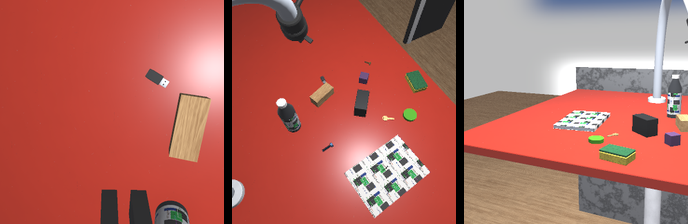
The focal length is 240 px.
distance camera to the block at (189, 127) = 35.4 centimetres
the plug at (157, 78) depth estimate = 38.5 centimetres
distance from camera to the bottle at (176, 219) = 36.1 centimetres
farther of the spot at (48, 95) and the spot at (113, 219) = The spot at (48, 95)
